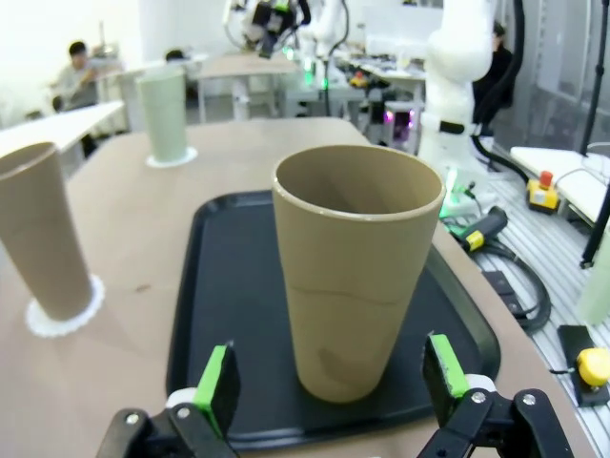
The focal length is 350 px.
The spot at (147, 116) appears at a camera distance of 53.2 cm.
Given the spot at (337, 426) and the spot at (74, 36), the farther one from the lens is the spot at (74, 36).
The depth at the spot at (540, 367) is 23.6 cm.
When the spot at (162, 239) and the spot at (59, 239) are compared by camera distance, the farther is the spot at (162, 239).
